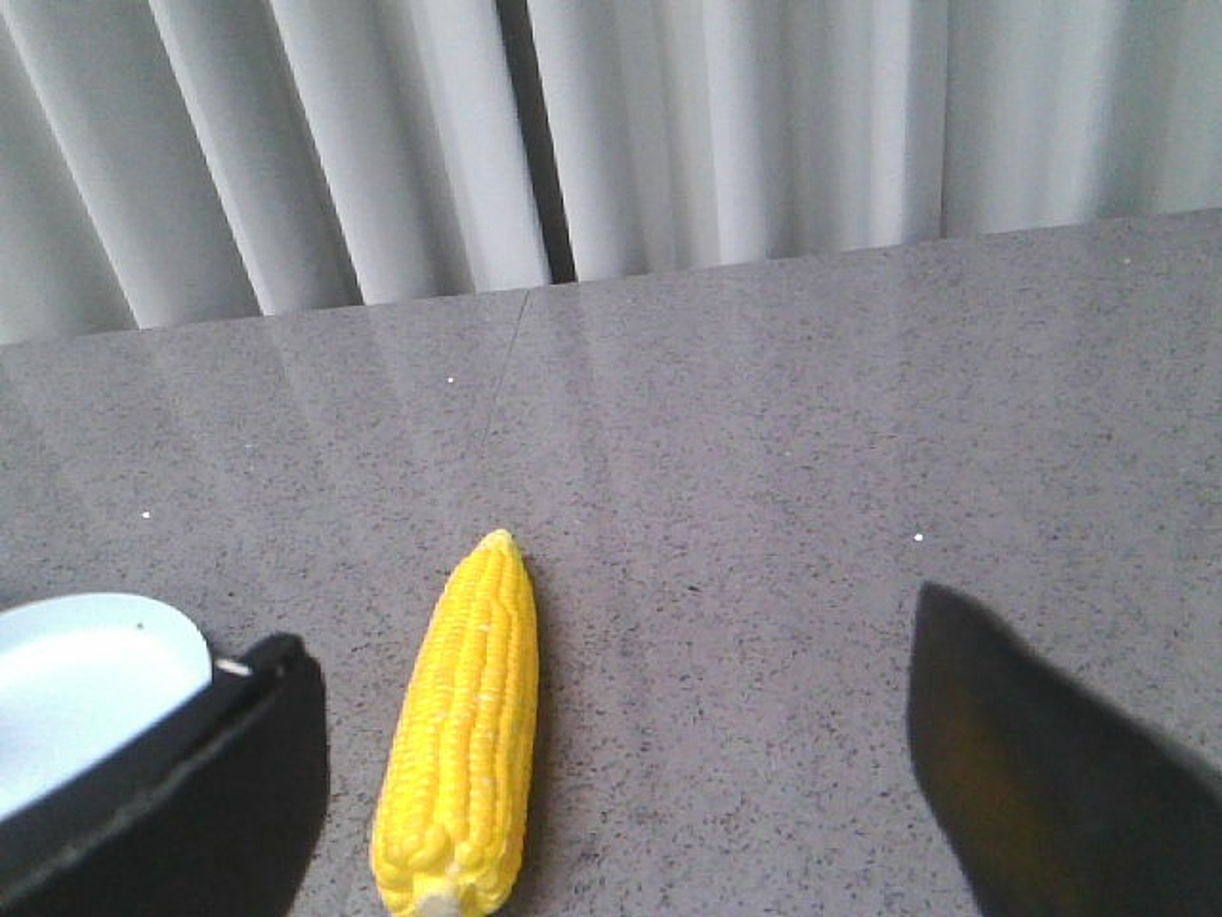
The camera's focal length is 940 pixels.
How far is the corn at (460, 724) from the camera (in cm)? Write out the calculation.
Physical size ≈ 5.0 cm
Edge pixels: (399, 717), (537, 733)
Size in the image = √((537 − 399)² + (733 − 717)²) = 139 px
Distance from the camera = focal length × physical size ÷ size in the image = 940 × 5.0 ÷ 139 = 33.8 cm
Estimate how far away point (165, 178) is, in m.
0.750
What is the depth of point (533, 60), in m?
0.691
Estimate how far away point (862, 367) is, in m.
0.571
